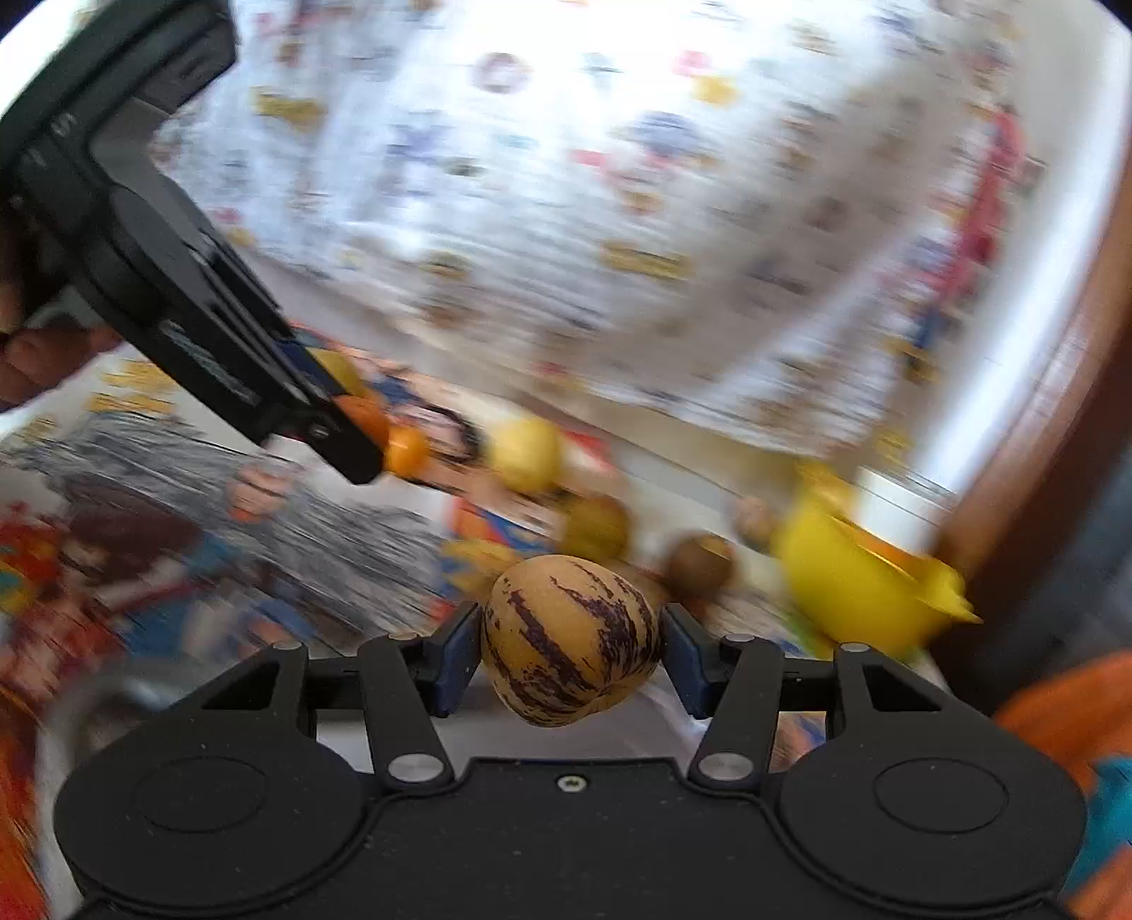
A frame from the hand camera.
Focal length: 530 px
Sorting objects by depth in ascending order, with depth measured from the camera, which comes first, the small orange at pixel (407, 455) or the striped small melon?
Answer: the striped small melon
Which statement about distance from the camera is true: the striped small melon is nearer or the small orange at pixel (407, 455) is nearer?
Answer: the striped small melon is nearer
